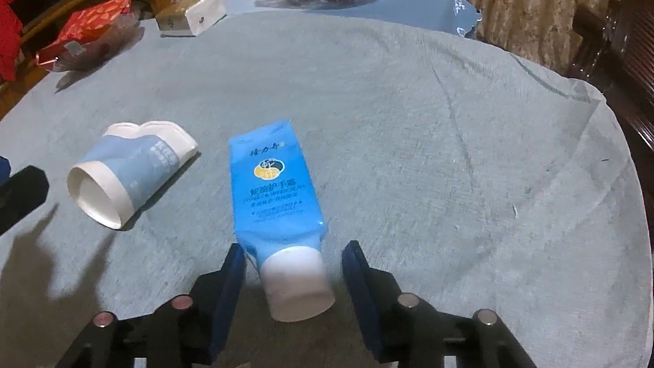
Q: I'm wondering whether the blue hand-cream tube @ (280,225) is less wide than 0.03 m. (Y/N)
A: N
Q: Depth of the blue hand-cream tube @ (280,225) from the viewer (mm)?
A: about 132 mm
